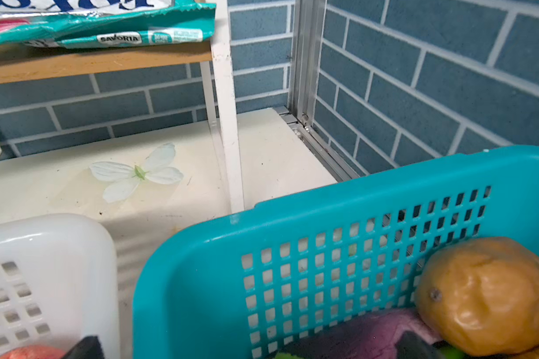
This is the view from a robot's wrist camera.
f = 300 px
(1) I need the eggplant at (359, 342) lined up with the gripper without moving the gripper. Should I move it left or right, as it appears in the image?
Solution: Left.
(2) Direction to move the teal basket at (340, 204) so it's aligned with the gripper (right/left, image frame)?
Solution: Left.
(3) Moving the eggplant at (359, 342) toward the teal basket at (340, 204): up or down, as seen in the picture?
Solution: Up.
